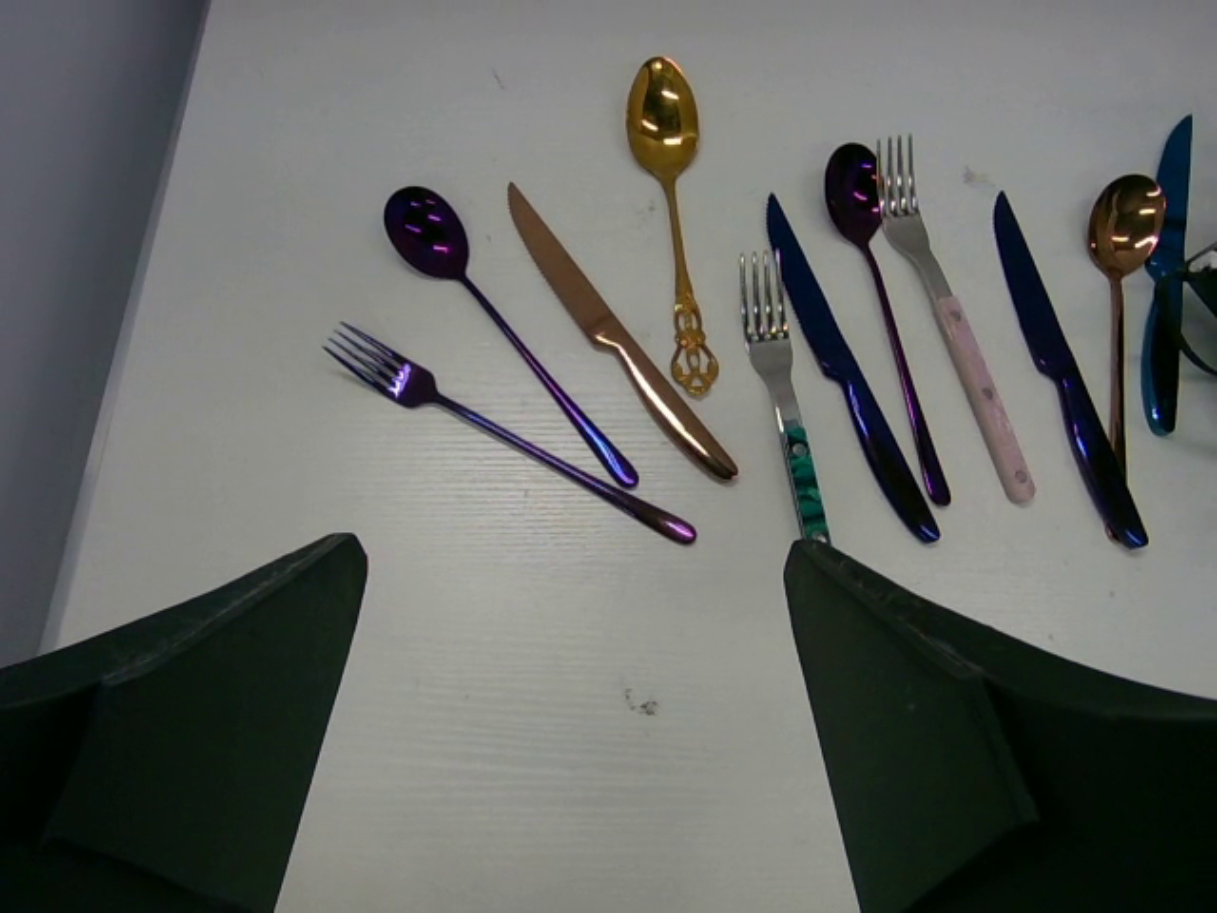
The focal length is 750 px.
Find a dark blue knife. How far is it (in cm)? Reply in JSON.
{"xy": [822, 331], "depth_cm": 40.0}
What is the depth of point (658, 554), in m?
0.37
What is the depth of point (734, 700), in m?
0.35
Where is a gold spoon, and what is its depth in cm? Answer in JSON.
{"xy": [660, 109], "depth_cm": 41.9}
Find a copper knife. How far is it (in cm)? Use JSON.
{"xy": [580, 299], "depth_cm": 40.7}
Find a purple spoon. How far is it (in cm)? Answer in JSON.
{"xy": [424, 227], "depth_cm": 40.0}
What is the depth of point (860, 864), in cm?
10.9
